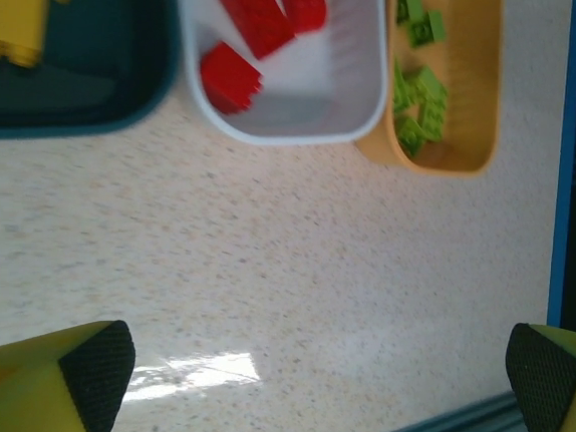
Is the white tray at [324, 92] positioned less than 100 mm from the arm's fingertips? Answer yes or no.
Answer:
no
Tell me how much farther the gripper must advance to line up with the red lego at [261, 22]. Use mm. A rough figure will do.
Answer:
around 256 mm
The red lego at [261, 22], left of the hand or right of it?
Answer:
left
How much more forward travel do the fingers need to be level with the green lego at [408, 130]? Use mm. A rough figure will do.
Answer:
around 321 mm
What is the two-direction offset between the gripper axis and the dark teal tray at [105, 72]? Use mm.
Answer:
left by 142 mm and up by 32 mm
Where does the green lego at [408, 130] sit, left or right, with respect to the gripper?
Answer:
right
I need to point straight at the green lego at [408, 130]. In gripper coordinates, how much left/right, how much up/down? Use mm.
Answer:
right by 89 mm and down by 45 mm
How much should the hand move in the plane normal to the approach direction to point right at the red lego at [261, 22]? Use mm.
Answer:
left by 46 mm and up by 59 mm
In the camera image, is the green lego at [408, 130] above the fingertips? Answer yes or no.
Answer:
yes
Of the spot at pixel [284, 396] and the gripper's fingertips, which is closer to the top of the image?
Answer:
the gripper's fingertips
